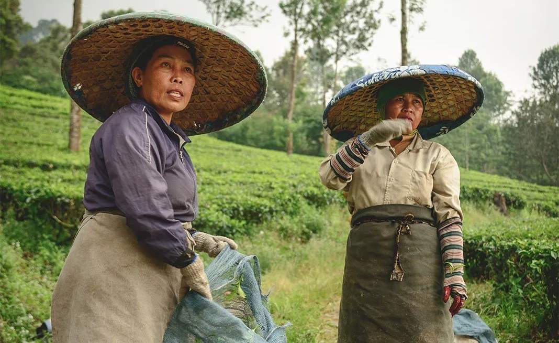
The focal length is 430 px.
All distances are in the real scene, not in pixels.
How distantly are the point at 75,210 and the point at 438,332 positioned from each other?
506cm

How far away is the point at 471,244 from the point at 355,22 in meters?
21.2

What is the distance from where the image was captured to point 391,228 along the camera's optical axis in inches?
84.4

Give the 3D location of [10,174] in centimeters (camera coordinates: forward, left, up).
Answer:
(674, 423, -5)

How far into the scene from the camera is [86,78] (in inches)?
83.1

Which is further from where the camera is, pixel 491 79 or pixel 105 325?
pixel 491 79

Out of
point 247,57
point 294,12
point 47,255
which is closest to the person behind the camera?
point 247,57

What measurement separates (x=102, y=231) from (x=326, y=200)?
25.0ft

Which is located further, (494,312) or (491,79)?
(491,79)

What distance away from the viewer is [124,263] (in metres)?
1.57

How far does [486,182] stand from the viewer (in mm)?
12461

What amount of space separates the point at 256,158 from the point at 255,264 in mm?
14633

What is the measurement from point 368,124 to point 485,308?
2.12 m

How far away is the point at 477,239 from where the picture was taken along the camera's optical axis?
432 centimetres

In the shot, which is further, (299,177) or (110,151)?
(299,177)

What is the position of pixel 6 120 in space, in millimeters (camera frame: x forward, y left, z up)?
(12812, 8183, 1527)

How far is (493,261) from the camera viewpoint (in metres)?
3.97

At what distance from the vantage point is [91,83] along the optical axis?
7.02 ft

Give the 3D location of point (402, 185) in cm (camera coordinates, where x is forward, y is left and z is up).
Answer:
(217, -62, -7)

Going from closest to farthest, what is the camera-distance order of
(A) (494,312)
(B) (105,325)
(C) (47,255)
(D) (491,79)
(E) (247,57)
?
(B) (105,325), (E) (247,57), (A) (494,312), (C) (47,255), (D) (491,79)

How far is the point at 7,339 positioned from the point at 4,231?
8.50 feet

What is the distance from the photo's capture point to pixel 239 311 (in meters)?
1.87

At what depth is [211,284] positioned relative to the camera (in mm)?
1851
